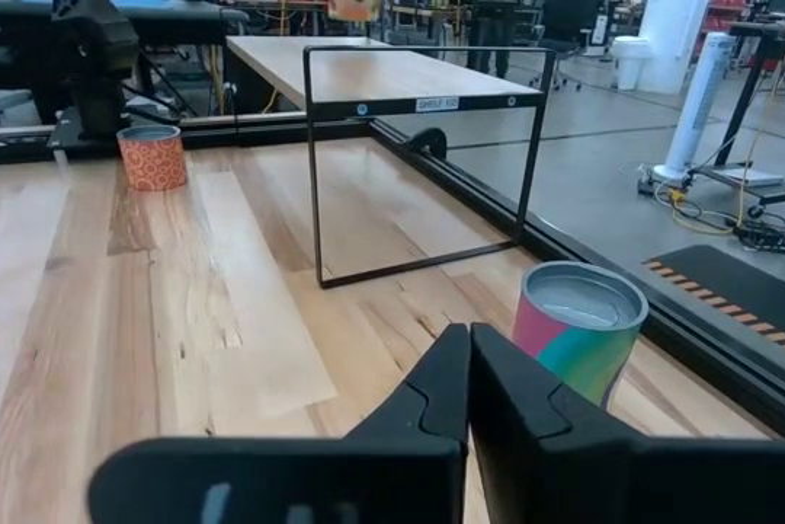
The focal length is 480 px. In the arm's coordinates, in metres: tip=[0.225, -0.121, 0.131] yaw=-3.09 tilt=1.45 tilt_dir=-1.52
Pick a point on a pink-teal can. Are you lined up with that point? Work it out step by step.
Pink-teal can: pixel (577, 328)
Going straight down, the gripper lands: below the image
Error right in the image ~ 0.064 m
Error up in the image ~ 0.096 m
Image right, in the arm's axes = (cos(yaw), sin(yaw)) = (cos(-3.09), sin(-3.09)) = (-0.999, -0.052)
Image up, in the arm's axes = (-sin(yaw), cos(yaw)) = (0.052, -0.999)
Move = error right * image right + error up * image up = 0.064 * (-0.999, -0.052) + 0.096 * (0.052, -0.999) = (-0.059, -0.099) m
Goal = tip + move = (0.225, -0.121) + (-0.059, -0.099) = (0.166, -0.220) m
Distance to move = sqrt((-0.059)**2 + (-0.099)**2) = 0.115 m
Lined up (within 0.02 m)? 0.115 >= 0.02, so no
